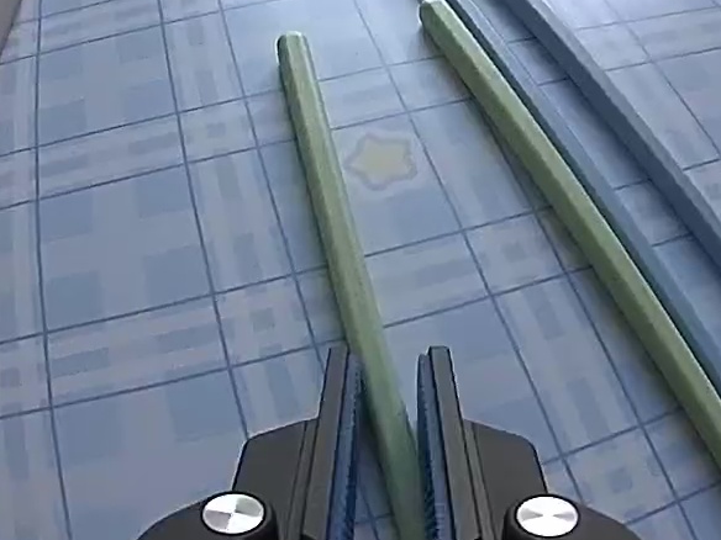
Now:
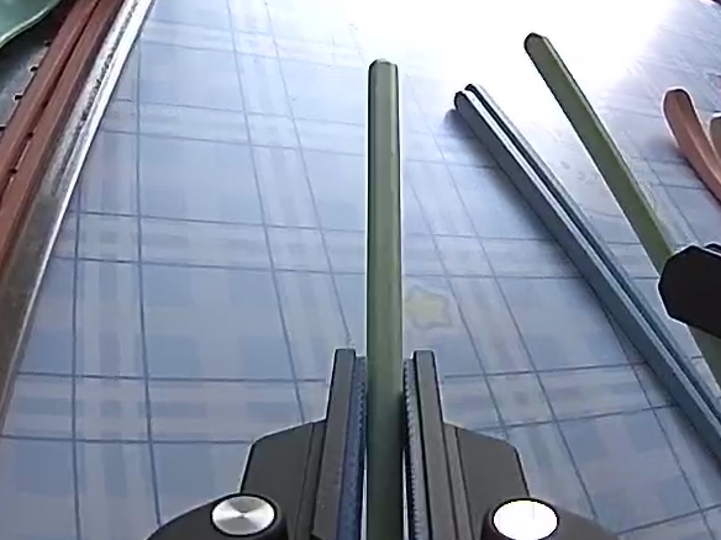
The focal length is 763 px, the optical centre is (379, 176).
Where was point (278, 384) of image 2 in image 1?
[193, 303]
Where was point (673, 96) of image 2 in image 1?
out of view
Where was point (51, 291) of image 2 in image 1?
out of view
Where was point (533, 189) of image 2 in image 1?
out of view
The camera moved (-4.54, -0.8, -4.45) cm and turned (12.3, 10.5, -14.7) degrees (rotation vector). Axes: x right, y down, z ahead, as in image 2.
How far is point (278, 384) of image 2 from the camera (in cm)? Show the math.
In image 1: (193, 303)
Lens distortion: too large to triangulate
Depth by eye ≈ 16.9 cm
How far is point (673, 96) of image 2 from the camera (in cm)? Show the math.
In image 1: out of view, so can't triangulate
Depth by eye ≈ 33.0 cm
